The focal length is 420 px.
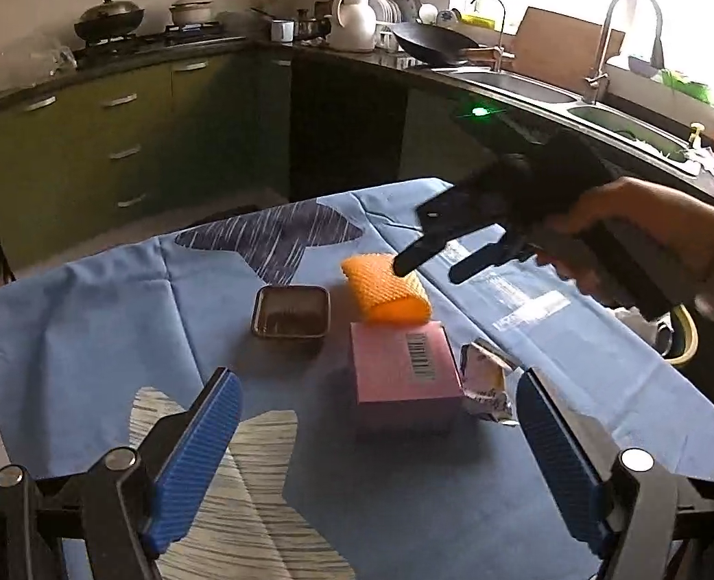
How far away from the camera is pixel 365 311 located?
0.341 metres

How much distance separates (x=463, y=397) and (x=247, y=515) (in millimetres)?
175

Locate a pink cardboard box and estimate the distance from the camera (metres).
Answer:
(406, 377), 0.299 metres

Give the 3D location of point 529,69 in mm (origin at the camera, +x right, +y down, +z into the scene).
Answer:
(609, -777, 1260)

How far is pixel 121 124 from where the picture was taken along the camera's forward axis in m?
1.394

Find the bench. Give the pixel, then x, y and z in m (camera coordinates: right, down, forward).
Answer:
(450, 504), at (0.066, 0.157, 0.274)

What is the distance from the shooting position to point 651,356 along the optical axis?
15.53 inches

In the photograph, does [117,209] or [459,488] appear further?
[117,209]

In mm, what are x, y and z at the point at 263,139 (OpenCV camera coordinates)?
(-432, -681, 1814)

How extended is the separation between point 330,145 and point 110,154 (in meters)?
0.903

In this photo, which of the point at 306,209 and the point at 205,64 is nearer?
the point at 306,209

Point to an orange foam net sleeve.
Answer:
(385, 291)

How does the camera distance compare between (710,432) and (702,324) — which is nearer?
(710,432)

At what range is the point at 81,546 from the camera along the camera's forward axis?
21.2 cm

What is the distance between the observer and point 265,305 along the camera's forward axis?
40.5 centimetres

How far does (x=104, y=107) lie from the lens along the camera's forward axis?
130.6 cm

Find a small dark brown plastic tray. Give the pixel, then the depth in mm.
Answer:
(291,313), 416 mm

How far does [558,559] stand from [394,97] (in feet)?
4.015

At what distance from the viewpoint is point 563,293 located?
0.474 m

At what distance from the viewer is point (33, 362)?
0.329 meters

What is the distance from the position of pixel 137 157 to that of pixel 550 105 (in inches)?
60.33

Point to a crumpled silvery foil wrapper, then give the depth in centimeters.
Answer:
[485, 380], 32.2 centimeters
